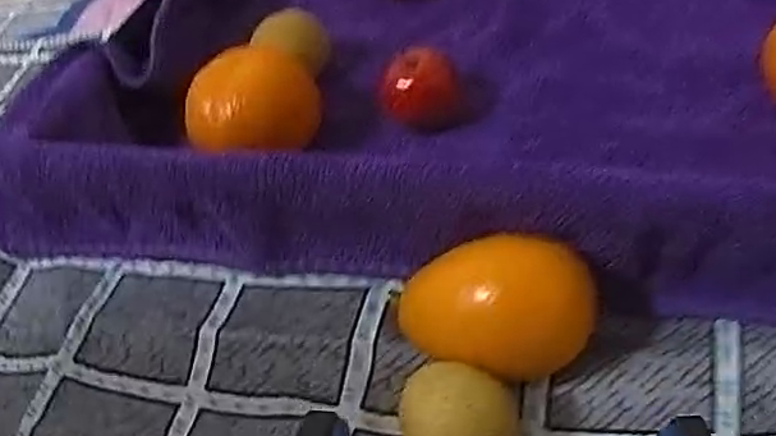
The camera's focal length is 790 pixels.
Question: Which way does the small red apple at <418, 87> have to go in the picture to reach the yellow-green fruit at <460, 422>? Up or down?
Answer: down

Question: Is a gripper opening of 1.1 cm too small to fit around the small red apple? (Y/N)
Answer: Y

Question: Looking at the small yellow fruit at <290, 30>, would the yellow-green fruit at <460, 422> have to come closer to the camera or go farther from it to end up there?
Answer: farther

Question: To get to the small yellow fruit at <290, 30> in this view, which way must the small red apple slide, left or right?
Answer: left

